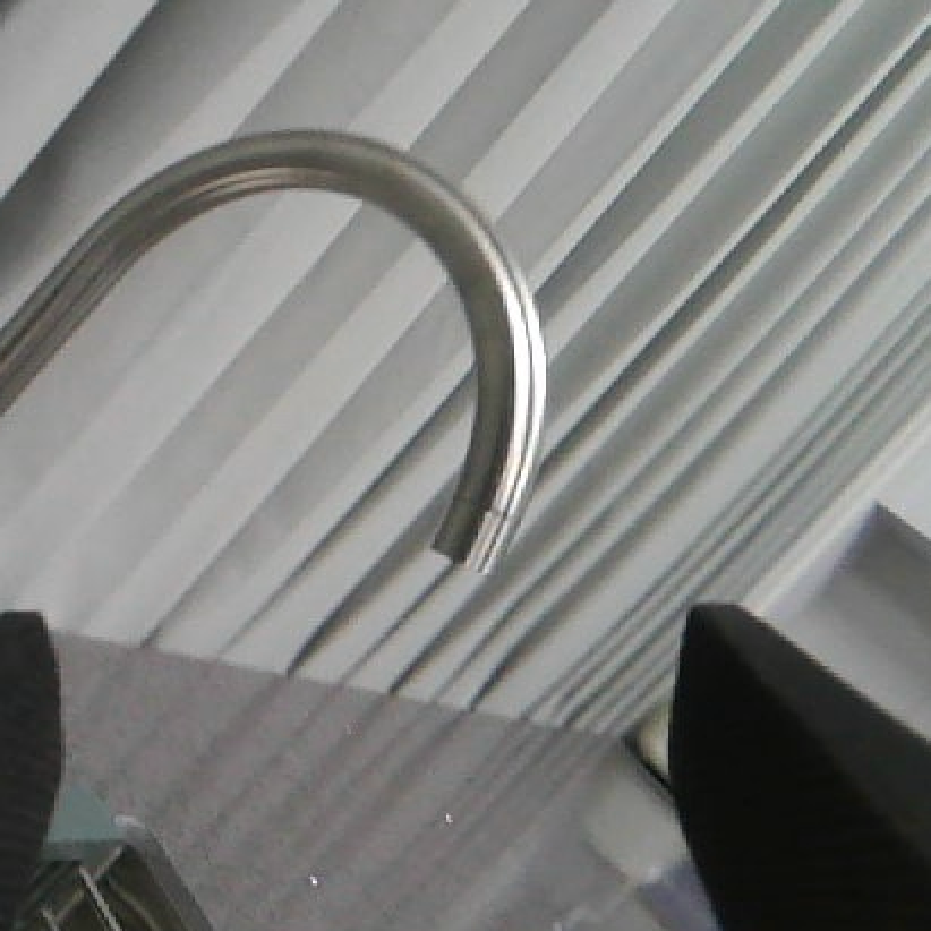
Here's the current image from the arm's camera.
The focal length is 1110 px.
Do you know how far the fingertips are from the curved faucet in centimeters? 23.7
